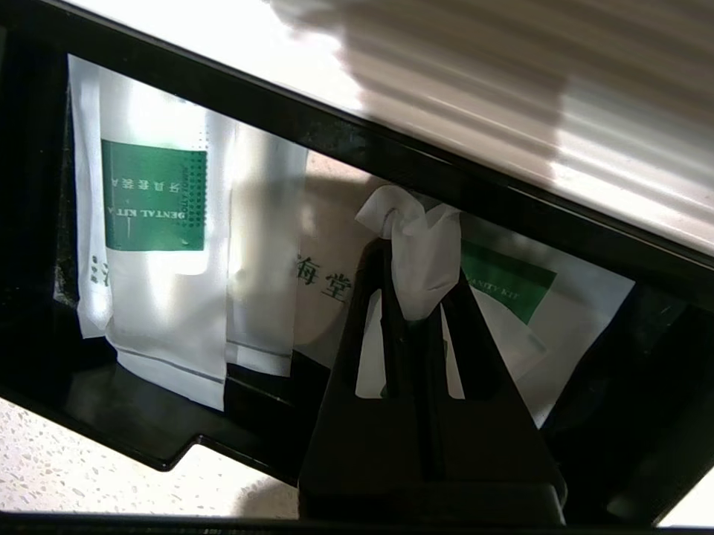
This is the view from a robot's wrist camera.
Between pixel (584, 152) and the small squarish packet @ (581, 327), the one more in the foreground is pixel (584, 152).
Between pixel (352, 481) and pixel (674, 484), the nearer to the camera turns out to be pixel (352, 481).
The estimated depth of pixel (671, 493) from the camera is 11.6 cm.
Relative to the camera, pixel (149, 383) sits at a depth of 16.4 cm.
